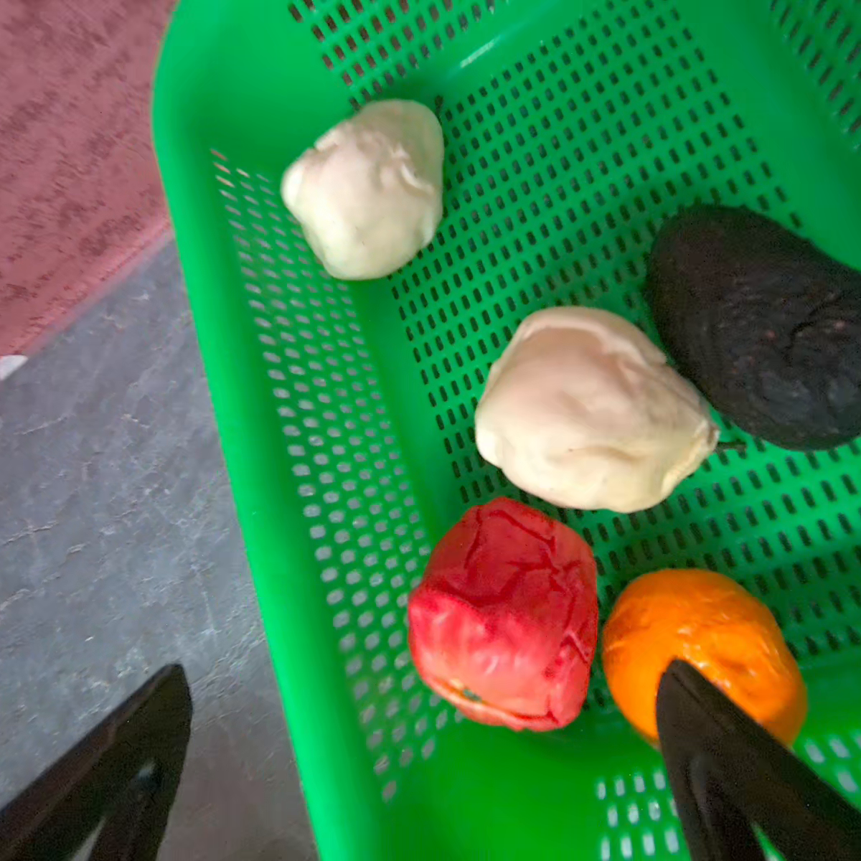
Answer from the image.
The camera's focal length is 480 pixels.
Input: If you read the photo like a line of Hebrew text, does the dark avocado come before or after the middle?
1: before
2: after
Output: 1
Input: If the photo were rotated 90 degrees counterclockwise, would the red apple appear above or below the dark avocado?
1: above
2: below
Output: 2
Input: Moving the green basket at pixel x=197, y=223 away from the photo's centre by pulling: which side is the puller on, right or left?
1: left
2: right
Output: 1
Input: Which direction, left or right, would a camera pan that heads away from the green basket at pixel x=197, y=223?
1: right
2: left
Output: 1
